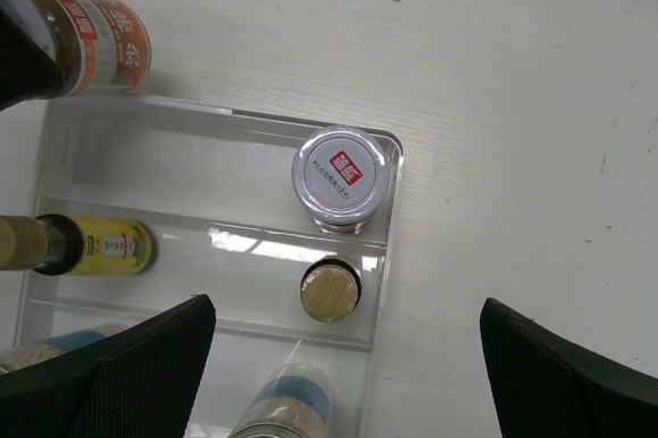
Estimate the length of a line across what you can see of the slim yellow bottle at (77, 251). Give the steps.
Actual span ≈ 3.5 cm
Edges: (77, 274), (78, 216)
Apparent span = √((78 - 77)² + (274 - 216)²) = 58 px
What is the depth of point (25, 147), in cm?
37.1
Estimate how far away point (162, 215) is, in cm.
36.7
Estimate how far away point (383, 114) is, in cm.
38.1
